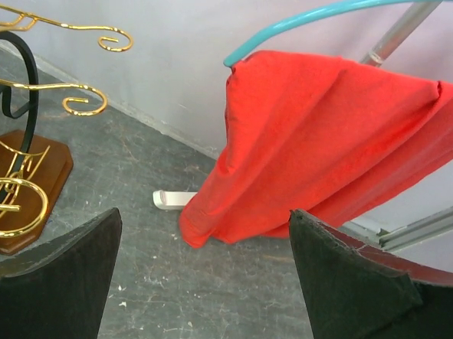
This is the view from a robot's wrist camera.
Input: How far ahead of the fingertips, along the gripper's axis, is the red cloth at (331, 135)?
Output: approximately 0.180m
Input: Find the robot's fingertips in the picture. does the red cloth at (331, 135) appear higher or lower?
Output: higher
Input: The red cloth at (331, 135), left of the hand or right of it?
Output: right
